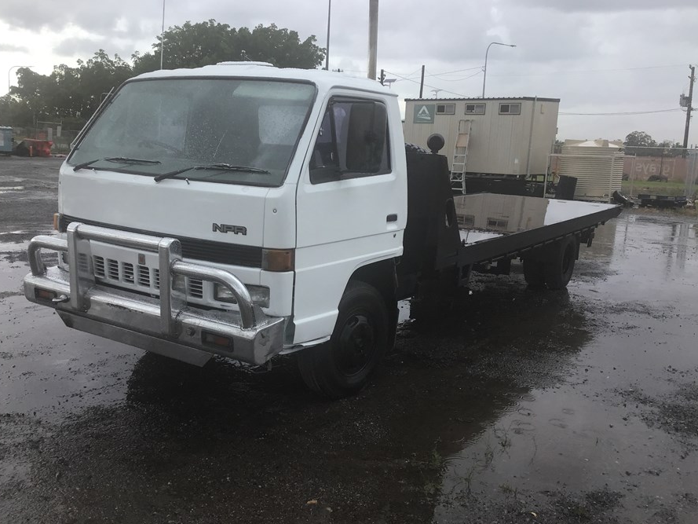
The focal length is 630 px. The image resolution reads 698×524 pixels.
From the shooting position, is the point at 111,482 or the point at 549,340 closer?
the point at 111,482

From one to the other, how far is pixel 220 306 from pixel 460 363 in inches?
111

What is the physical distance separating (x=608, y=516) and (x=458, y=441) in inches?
42.3

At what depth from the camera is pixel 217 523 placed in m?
3.24

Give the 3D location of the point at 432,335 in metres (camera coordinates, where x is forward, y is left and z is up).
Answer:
(6.68, -0.88, -0.78)

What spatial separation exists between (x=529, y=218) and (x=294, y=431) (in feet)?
16.6

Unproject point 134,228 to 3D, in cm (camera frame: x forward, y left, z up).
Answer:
(406, 138, 22)

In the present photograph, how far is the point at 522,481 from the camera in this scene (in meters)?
3.84

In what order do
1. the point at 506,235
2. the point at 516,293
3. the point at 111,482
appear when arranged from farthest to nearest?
the point at 516,293, the point at 506,235, the point at 111,482

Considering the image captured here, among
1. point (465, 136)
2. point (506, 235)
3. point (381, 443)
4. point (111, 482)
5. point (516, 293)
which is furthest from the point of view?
point (465, 136)

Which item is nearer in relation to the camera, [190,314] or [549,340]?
[190,314]

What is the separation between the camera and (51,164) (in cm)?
3227

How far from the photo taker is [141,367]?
527 centimetres

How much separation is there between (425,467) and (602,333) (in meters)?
3.89

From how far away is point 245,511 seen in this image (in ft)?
11.0

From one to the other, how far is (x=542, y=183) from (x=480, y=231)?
44.3 ft

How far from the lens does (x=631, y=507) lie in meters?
3.64

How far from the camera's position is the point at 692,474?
404 cm

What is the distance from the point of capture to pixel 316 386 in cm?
458

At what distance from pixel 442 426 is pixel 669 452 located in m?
1.53

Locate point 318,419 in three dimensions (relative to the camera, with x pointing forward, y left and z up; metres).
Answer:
(4.48, 0.22, -1.11)

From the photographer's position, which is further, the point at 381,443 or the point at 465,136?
the point at 465,136

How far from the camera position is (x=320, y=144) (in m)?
4.02
